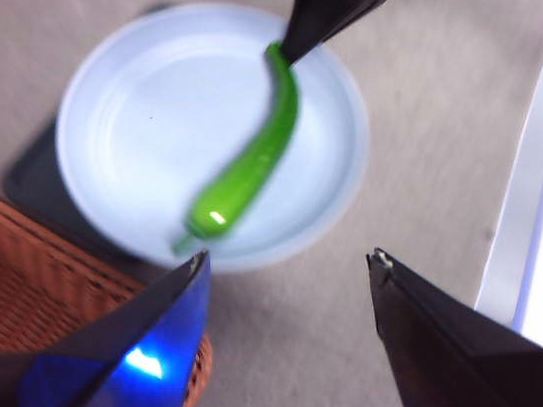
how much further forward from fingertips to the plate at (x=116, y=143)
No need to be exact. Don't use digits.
Twenty-four centimetres.
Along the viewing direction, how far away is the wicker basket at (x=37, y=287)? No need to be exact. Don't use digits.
Thirty-seven centimetres.
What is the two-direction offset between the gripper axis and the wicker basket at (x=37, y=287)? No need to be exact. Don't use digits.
Twenty-one centimetres to the left, fourteen centimetres down.
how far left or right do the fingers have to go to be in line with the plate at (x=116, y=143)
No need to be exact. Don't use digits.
Fourteen centimetres to the left.
